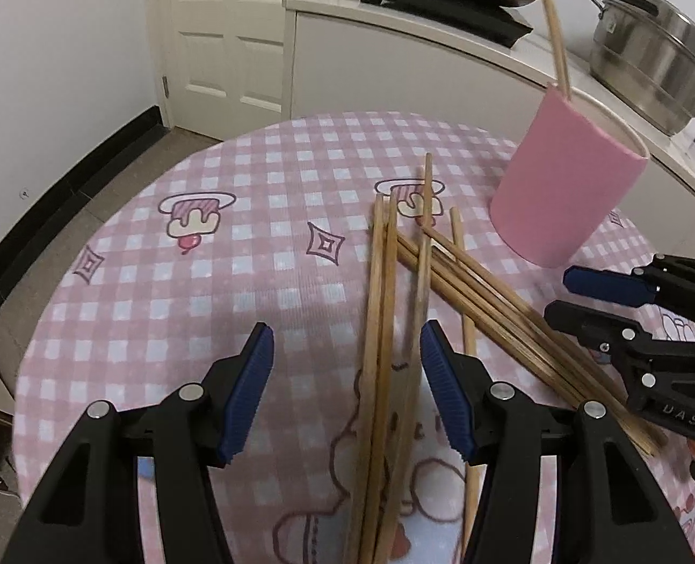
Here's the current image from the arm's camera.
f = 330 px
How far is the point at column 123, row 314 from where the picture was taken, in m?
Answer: Somewhere near 0.153 metres.
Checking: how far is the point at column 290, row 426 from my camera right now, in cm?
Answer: 13.9 centimetres from the camera.
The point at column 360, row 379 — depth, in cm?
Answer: Roughly 15.6 centimetres.
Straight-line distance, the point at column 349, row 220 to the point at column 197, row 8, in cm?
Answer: 124.9 centimetres or so.
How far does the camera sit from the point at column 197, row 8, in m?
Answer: It's 0.812 metres away.
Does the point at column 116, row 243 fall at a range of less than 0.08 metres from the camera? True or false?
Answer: false
